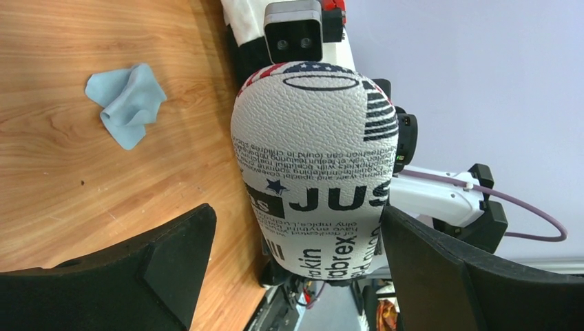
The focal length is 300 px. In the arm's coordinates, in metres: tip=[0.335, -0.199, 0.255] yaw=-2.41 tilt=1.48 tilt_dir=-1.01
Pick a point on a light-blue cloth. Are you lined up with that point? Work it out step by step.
Light-blue cloth: at (124, 89)
Where the gripper would land, going straight down: (42, 250)
Error right in the image ~ 0.002 m
Error up in the image ~ 0.178 m
Image right, in the arm's axes = (cos(yaw), sin(yaw)) = (cos(-2.41), sin(-2.41)) = (-0.744, -0.668)
Image up, in the arm's axes = (-sin(yaw), cos(yaw)) = (0.668, -0.744)
Move = error right * image right + error up * image up = 0.002 * (-0.744, -0.668) + 0.178 * (0.668, -0.744) = (0.117, -0.134) m
New position = tip + move = (0.335, -0.199) + (0.117, -0.134) = (0.452, -0.333) m
Length of the move = sqrt(0.117**2 + (-0.134)**2) = 0.178 m
Lined up (within 0.02 m)? 0.178 >= 0.02, so no
